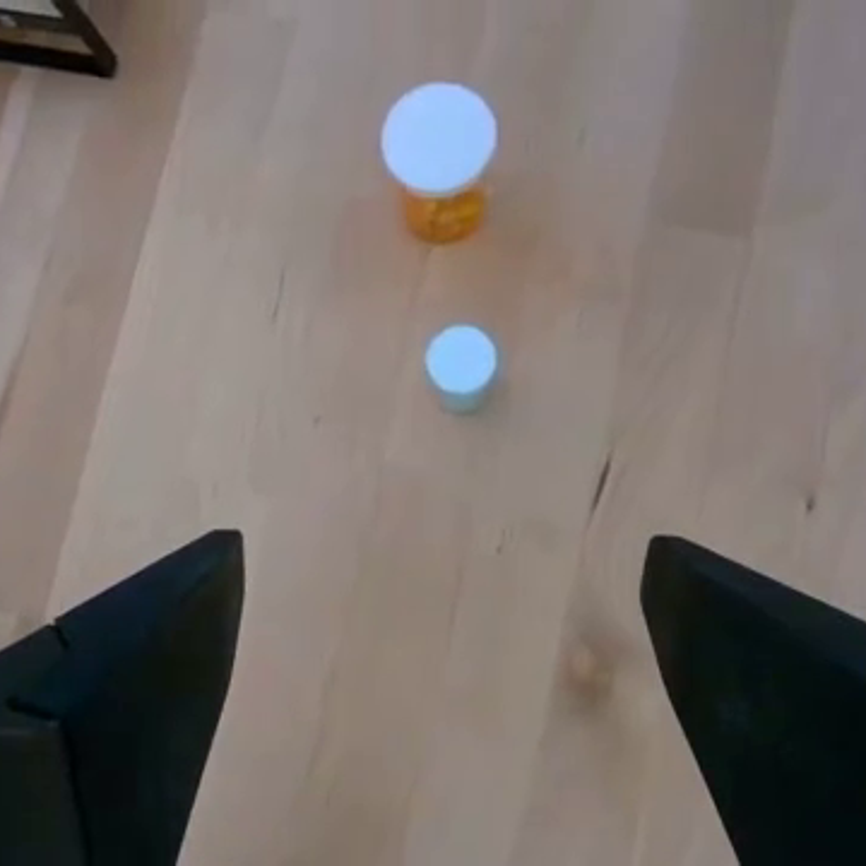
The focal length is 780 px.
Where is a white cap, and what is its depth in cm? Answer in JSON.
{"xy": [441, 123], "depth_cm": 30.5}
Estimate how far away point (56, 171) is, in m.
0.396
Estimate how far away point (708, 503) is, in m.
0.339
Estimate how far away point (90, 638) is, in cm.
7.3
